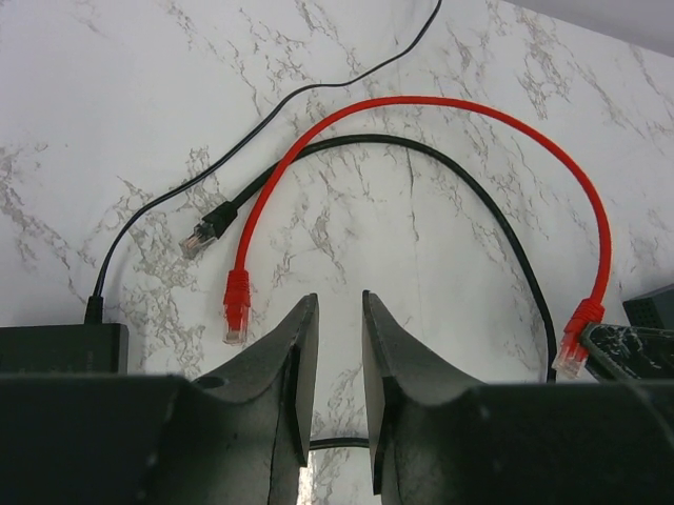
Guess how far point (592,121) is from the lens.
Approximately 41.5 centimetres.
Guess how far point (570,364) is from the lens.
Approximately 20.3 centimetres.
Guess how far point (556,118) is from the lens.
Approximately 39.7 centimetres.
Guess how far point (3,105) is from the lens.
Approximately 23.4 centimetres.
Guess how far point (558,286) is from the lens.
Approximately 33.7 centimetres.
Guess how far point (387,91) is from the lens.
Approximately 33.4 centimetres.
